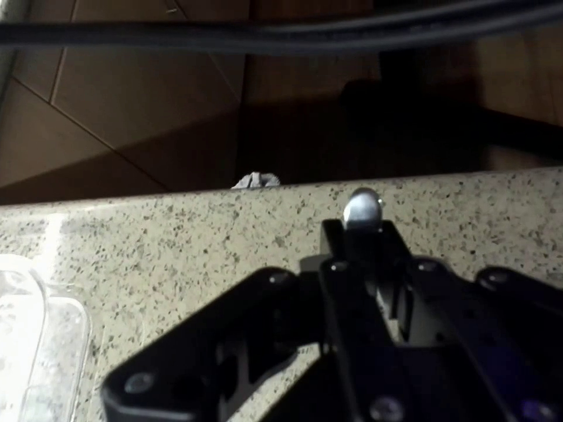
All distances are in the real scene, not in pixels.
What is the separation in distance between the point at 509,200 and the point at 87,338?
307mm

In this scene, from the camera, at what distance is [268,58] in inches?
55.36

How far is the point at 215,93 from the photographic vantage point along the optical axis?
1.11 metres

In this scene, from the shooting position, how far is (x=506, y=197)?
271mm

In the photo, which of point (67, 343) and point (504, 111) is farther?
point (504, 111)

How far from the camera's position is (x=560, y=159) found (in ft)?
3.42

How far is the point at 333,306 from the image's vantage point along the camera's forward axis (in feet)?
0.33

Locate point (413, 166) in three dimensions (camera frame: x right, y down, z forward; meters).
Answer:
(0.358, -0.122, 1.168)

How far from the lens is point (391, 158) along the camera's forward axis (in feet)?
3.91

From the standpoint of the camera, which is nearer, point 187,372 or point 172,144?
point 187,372

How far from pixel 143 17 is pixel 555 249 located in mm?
785

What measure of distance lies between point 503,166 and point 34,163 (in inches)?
41.16

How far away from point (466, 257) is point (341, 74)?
115.2cm

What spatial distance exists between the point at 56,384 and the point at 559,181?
367mm

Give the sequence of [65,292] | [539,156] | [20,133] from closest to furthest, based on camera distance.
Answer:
[65,292]
[20,133]
[539,156]

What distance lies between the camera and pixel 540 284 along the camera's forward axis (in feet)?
0.39

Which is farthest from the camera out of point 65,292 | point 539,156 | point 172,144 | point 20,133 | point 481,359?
point 539,156

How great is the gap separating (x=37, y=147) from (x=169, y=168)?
12.70 inches

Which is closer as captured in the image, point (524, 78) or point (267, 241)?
point (267, 241)

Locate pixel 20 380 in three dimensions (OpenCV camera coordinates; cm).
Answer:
(-19.4, 12.6, 32.0)

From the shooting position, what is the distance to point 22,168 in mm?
524

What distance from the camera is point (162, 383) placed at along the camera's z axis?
0.08 m

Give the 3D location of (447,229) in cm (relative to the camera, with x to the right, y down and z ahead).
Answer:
(10.6, 1.2, 27.5)
